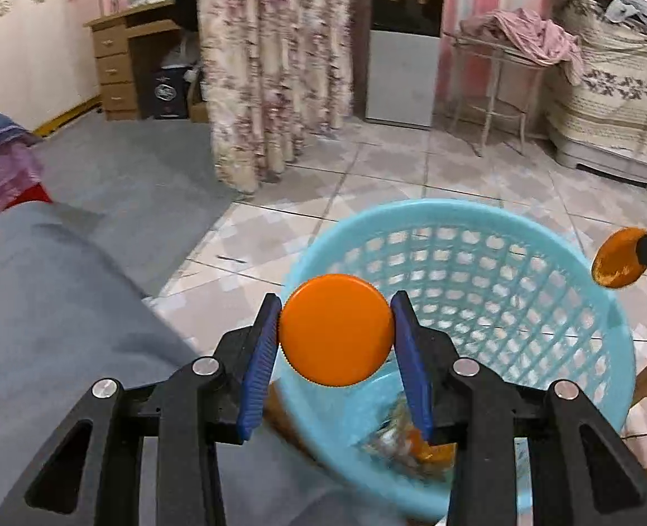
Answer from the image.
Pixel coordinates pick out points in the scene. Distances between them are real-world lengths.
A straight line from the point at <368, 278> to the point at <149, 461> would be 23.3 cm long.
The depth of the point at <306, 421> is 15.5 cm.
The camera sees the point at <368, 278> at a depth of 31.1 cm.
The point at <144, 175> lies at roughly 134.2 cm from the camera.
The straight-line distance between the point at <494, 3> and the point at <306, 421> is 207.1 cm.
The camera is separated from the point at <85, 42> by 184.5 cm.
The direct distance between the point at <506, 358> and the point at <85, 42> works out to 319.0 cm.
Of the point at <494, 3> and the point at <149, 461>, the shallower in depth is the point at <149, 461>.
